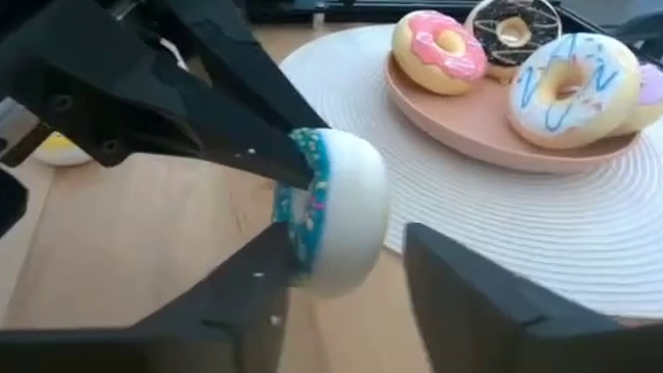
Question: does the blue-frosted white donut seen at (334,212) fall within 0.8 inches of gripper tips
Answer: Yep.

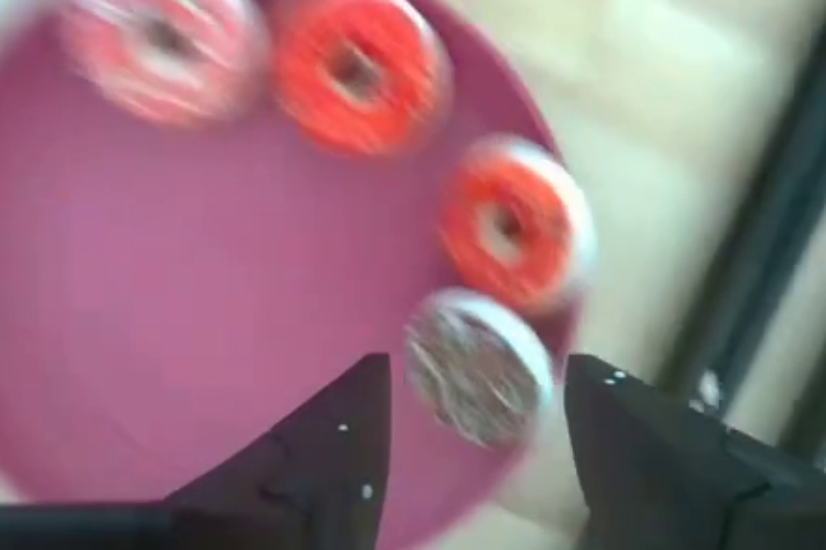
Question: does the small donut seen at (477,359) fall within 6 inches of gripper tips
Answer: Yep.

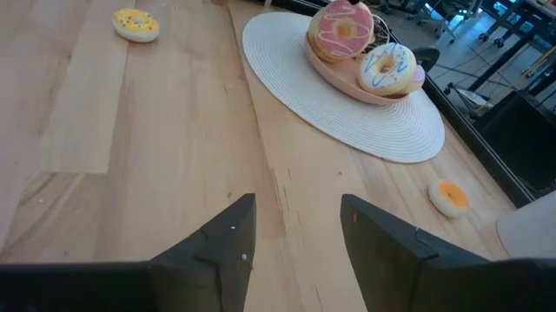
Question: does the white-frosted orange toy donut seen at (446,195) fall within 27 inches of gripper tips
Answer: Yep.

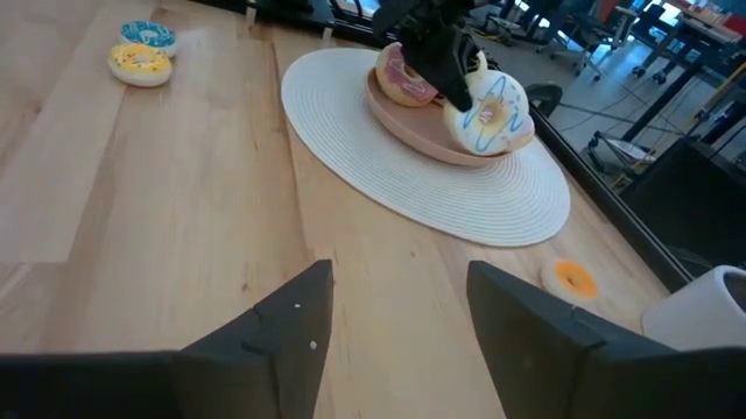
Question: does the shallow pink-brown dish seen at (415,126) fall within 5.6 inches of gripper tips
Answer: Nope.

